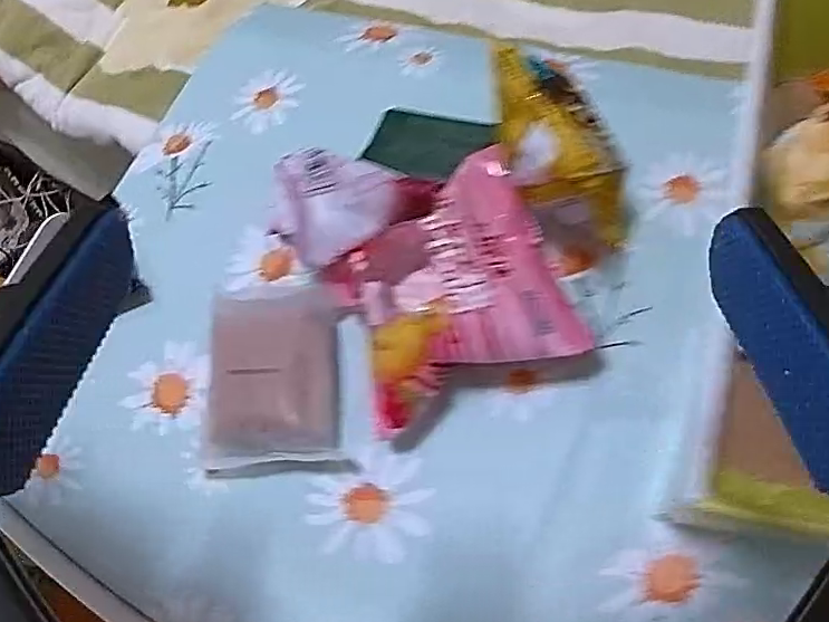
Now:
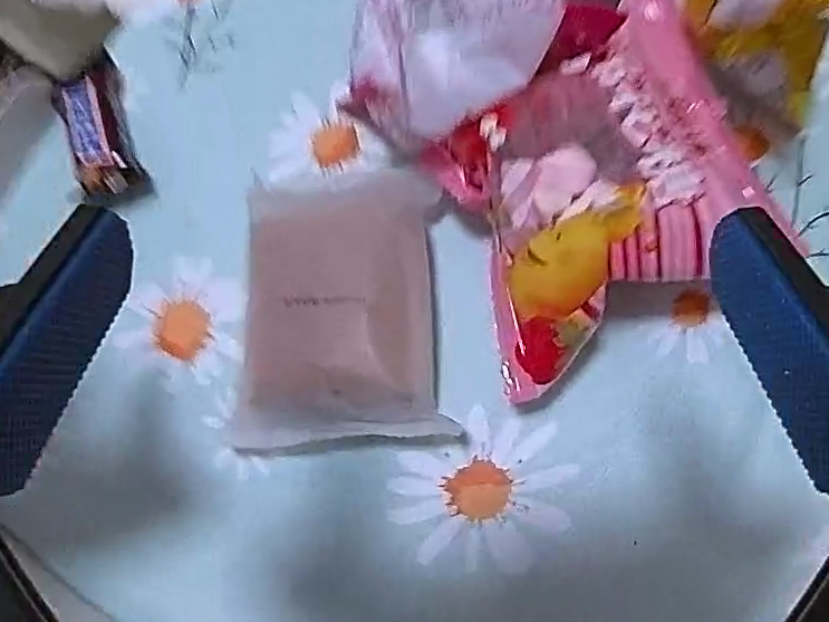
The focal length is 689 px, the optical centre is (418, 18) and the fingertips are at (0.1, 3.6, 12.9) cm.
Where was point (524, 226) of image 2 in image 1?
[378, 323]
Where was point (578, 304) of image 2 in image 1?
[407, 376]
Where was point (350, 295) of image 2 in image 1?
[274, 367]
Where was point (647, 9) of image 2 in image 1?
[486, 168]
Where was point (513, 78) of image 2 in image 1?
[370, 227]
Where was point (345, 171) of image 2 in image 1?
[279, 283]
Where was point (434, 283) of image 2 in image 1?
[337, 359]
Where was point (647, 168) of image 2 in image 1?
[453, 287]
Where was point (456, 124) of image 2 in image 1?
[336, 257]
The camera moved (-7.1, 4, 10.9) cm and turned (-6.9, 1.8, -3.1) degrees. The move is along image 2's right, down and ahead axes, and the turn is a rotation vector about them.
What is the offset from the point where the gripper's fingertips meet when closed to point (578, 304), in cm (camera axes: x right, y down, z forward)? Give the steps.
Match in image 1: (407, 376)
Lens distortion: too large to triangulate
Depth by eye ≈ 19.1 cm
Right of the camera ≈ 4.8 cm
Down from the camera ≈ 8.6 cm
Offset = (right, down, depth) − fingertips = (4.8, 8.6, 19.1) − (0.1, 3.6, 12.9) = (4.7, 5.0, 6.2) cm
Would closing now pinch that exact spot? no
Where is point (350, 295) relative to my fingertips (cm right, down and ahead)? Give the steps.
Match in image 1: (274, 367)
Lens distortion: too large to triangulate
Depth by eye ≈ 22.5 cm
Right of the camera ≈ -2.4 cm
Down from the camera ≈ 9.6 cm
Offset = (right, down, depth) − fingertips = (-2.4, 9.6, 22.5) − (0.1, 3.6, 12.9) = (-2.5, 6.0, 9.6) cm
Would closing now pinch that exact spot? no
